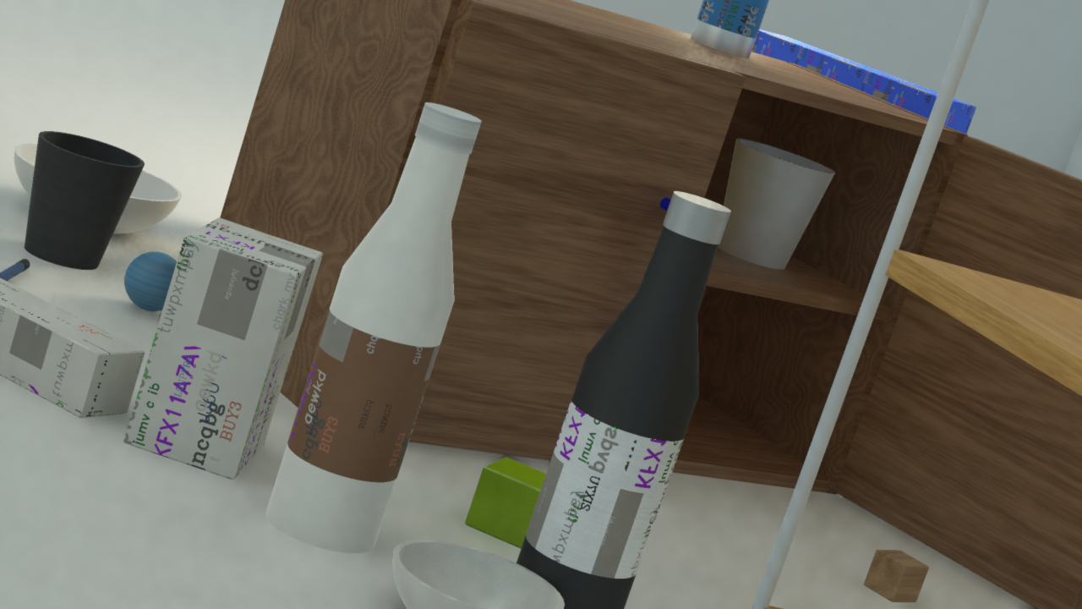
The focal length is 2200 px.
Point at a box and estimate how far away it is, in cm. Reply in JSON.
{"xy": [222, 347], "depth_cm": 117.7}
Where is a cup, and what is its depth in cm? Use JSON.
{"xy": [77, 198], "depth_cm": 149.7}
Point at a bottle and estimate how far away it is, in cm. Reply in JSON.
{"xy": [626, 422], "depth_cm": 108.3}
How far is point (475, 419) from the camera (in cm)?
138.4
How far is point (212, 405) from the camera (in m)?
1.183
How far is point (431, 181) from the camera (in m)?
1.107
